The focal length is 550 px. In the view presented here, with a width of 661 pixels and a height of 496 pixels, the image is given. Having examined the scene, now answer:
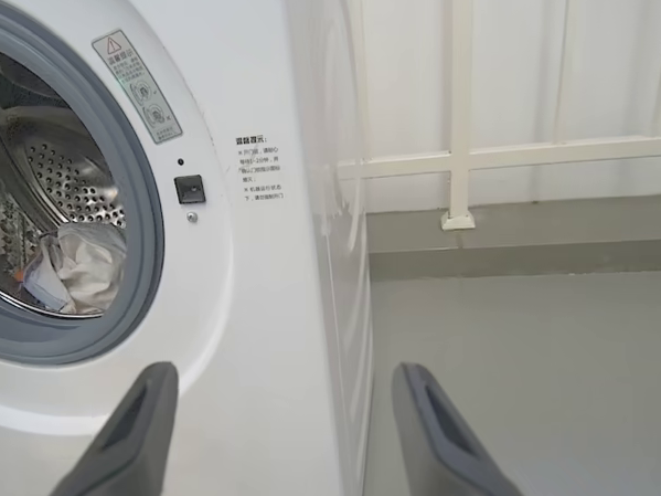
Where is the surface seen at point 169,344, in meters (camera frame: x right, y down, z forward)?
(-0.142, 0.086, 0.464)

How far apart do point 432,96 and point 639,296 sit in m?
0.530

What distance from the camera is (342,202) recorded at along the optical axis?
547 millimetres

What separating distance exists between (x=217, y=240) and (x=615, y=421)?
2.031 feet

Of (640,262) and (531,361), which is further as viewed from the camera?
(640,262)

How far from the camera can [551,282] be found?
1098 millimetres

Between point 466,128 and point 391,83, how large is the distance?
172 millimetres

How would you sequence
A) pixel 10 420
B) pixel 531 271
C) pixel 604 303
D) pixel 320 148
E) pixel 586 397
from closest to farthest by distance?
pixel 320 148 < pixel 10 420 < pixel 586 397 < pixel 604 303 < pixel 531 271

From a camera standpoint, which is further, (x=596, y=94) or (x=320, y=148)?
(x=596, y=94)

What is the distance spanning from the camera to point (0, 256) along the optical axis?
61.8 centimetres

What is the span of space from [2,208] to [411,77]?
0.782 meters

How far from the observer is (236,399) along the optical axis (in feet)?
1.501

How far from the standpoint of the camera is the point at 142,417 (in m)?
0.080

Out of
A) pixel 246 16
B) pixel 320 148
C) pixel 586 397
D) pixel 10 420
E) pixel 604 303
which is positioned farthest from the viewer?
pixel 604 303

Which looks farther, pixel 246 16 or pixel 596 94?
pixel 596 94

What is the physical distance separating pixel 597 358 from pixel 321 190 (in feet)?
2.148

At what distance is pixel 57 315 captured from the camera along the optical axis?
0.569m

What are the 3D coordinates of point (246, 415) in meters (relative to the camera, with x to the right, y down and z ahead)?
(-0.073, 0.149, 0.464)

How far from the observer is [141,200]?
407 millimetres

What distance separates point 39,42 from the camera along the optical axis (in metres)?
0.364

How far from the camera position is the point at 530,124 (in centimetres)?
114.4

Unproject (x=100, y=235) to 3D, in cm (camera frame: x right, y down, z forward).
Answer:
(-27.1, -1.5, 61.9)

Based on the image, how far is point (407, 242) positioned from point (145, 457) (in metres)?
1.104
